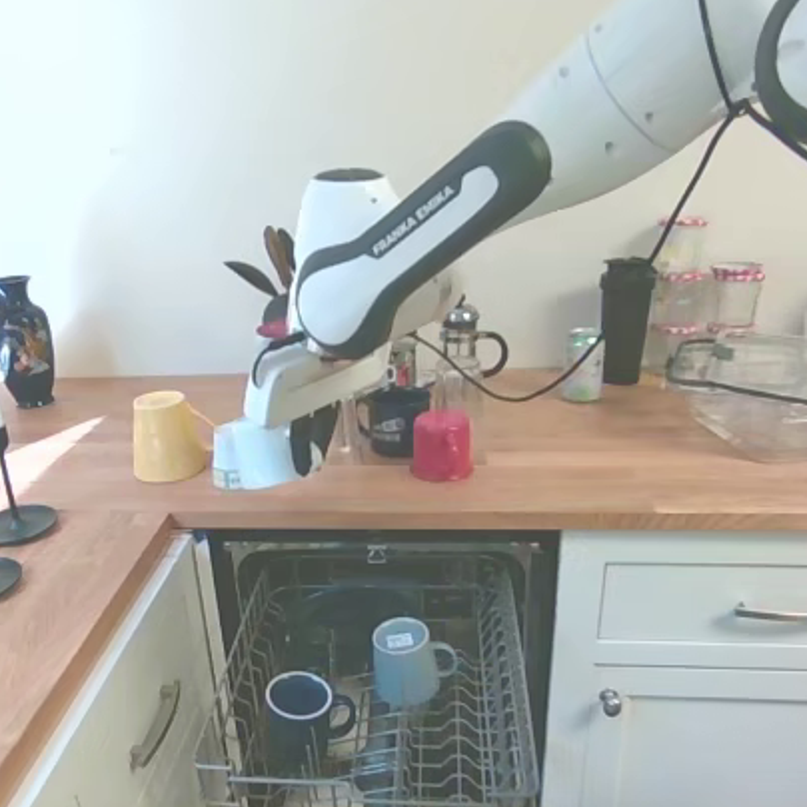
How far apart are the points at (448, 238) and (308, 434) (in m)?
0.353
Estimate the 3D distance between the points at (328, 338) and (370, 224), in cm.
13.8
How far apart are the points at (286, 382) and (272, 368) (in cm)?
2.4
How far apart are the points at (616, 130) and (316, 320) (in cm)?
26.8
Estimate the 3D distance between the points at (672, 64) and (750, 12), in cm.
4.7
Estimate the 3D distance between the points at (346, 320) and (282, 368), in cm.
15.1
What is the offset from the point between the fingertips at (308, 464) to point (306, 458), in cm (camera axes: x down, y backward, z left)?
-0.7, 2.9, 0.3
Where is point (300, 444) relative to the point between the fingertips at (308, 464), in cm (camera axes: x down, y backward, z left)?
-2.3, 3.5, 1.0
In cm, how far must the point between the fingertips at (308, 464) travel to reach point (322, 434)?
4.9
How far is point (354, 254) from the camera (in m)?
0.649
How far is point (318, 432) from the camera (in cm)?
93.4
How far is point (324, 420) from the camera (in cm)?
91.9
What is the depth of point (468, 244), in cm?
59.9
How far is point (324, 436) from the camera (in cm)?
93.4
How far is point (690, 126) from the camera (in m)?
0.531
